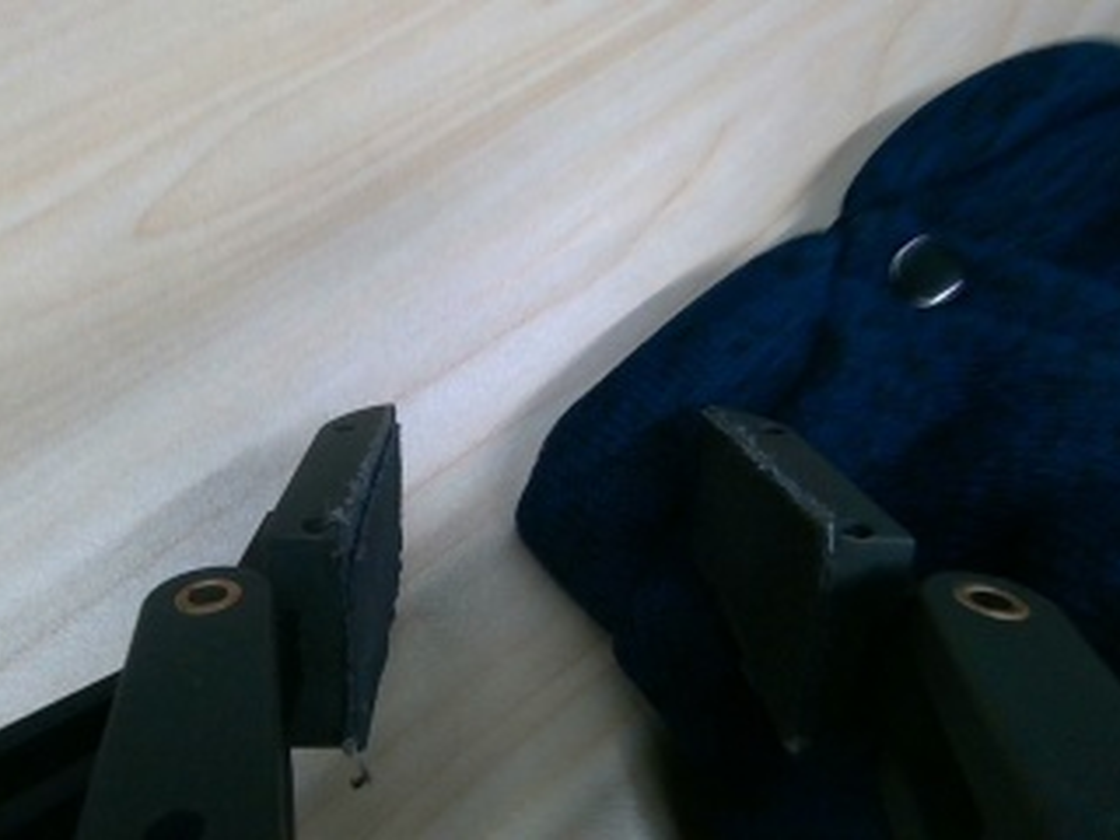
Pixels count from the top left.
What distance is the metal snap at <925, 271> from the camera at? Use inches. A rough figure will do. 5in
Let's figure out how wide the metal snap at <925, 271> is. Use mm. 12mm
